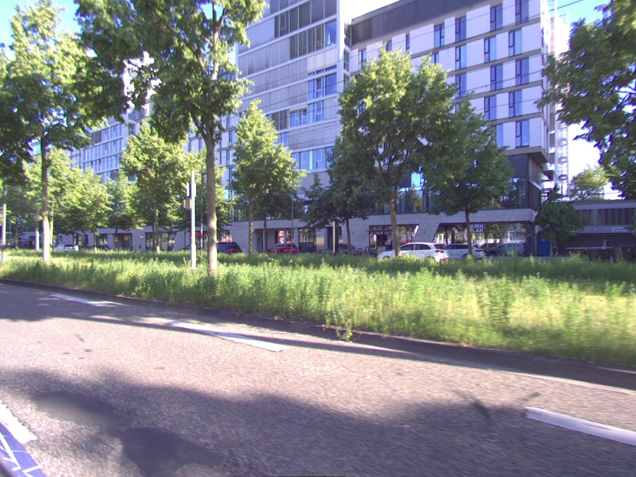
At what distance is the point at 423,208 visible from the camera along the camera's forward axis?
44.2m

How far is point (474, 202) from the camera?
2578 centimetres

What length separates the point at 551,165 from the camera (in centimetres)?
4278

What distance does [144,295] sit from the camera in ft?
29.6

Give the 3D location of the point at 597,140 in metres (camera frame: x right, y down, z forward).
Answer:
(9.34, -3.20, 13.36)

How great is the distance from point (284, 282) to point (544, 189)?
42.6 metres

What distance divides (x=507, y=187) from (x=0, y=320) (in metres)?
25.8

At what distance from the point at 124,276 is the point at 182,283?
345 centimetres

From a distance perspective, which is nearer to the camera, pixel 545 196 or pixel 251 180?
pixel 251 180

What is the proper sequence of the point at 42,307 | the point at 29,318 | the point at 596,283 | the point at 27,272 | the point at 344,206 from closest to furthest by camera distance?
the point at 29,318
the point at 42,307
the point at 596,283
the point at 27,272
the point at 344,206

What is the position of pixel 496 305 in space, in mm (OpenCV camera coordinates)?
(2831, 1033, 6329)

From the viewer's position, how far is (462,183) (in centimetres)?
2839

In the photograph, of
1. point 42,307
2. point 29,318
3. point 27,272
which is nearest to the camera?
point 29,318

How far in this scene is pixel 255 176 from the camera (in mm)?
24216

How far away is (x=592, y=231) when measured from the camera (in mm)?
43583

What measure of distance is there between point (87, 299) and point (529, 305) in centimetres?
997

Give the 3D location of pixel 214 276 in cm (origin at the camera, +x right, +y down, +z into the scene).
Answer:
(-234, 84, 892)

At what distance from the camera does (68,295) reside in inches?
429

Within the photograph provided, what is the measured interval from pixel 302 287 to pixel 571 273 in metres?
10.1

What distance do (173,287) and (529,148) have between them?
38.4 metres

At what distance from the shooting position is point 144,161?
29.0 meters

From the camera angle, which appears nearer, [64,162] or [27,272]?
[27,272]

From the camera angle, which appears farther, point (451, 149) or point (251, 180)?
point (251, 180)
